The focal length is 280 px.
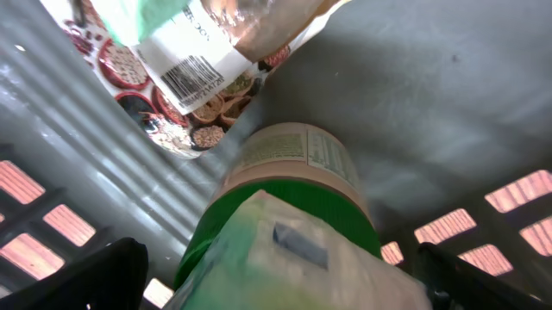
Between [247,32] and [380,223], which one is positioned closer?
[247,32]

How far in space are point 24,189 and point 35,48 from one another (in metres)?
0.074

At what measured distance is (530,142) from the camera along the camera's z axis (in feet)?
0.435

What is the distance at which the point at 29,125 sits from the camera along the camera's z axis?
15.8 centimetres

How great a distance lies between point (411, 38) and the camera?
4.84 inches

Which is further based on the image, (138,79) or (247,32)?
(138,79)

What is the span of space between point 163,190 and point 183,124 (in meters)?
0.067

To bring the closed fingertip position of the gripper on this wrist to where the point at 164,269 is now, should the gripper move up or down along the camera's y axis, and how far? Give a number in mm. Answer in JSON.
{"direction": "down", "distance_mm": 42}

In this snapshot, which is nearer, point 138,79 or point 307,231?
point 307,231

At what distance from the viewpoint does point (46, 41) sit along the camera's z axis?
139 mm

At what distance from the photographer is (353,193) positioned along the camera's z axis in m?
0.094

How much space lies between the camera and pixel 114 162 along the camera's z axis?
16.6 cm

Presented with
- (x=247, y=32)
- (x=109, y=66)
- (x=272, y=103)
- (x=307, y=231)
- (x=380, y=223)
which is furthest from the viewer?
(x=380, y=223)

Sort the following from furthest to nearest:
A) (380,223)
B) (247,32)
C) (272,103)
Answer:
(380,223) > (272,103) > (247,32)

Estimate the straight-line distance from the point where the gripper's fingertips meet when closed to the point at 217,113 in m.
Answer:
0.062

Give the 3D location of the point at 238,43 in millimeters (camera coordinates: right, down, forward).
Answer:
(-13, -37, 92)

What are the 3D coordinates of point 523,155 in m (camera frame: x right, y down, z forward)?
(0.117, 0.000, 0.132)

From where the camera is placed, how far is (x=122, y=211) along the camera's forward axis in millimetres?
177

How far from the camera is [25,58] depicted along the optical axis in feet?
0.473

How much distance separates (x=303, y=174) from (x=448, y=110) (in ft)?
0.295

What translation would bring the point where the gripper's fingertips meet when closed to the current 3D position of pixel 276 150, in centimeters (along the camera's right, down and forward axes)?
(0.1, -3.6, 1.5)

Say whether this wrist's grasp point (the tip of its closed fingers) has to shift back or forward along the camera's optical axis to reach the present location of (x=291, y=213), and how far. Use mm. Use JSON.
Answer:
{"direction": "back", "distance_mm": 35}

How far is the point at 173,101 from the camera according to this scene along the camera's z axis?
0.113 m

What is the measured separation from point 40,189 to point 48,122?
3.8 cm

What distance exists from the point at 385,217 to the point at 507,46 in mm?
100

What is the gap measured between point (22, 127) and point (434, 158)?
0.227 meters

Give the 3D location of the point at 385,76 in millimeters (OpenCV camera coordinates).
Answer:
(50, -37, 131)
